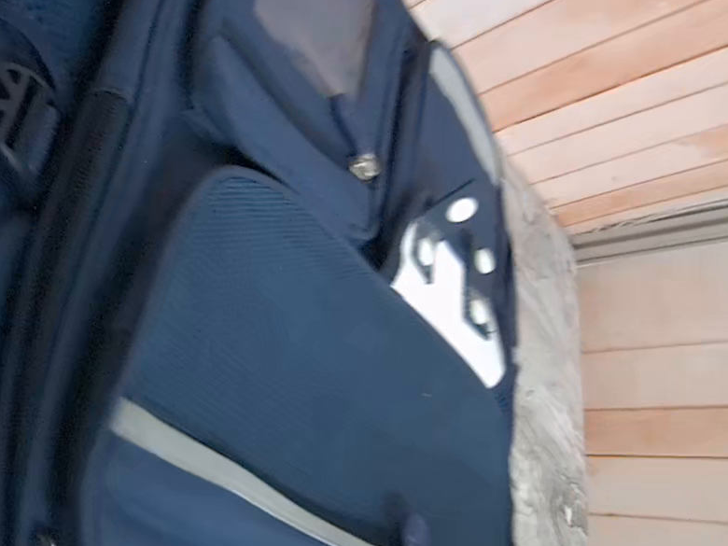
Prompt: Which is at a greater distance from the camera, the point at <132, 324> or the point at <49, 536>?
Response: the point at <132, 324>

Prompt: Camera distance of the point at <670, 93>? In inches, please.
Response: 26.7 in

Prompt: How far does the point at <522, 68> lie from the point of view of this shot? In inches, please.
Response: 25.2 in

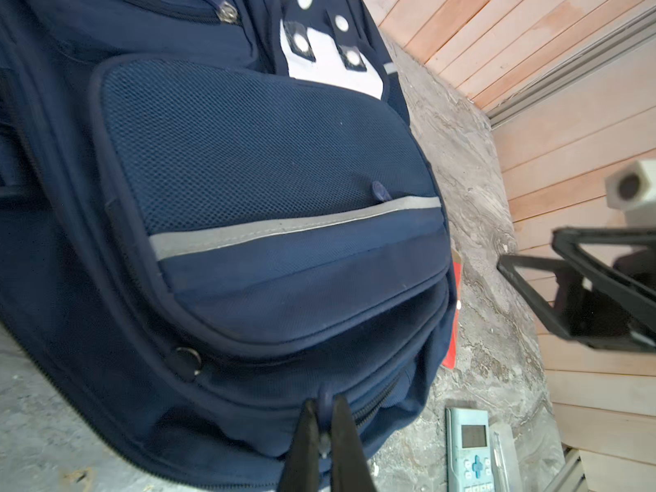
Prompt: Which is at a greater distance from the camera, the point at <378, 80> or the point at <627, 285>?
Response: the point at <378, 80>

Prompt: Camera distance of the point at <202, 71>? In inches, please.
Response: 5.7 in

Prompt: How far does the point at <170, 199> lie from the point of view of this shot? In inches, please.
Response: 4.5 in

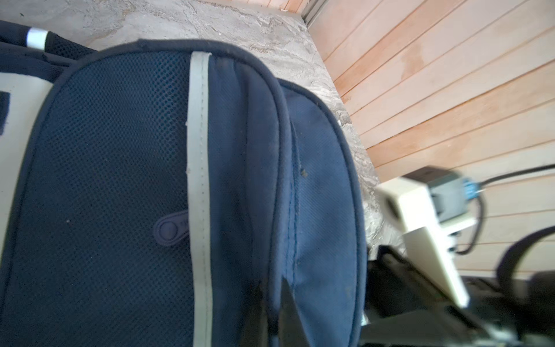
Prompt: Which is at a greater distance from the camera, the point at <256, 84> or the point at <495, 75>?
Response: the point at <495, 75>

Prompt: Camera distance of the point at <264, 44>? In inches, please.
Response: 18.2 in

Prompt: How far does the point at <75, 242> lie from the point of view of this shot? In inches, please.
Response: 4.1 in

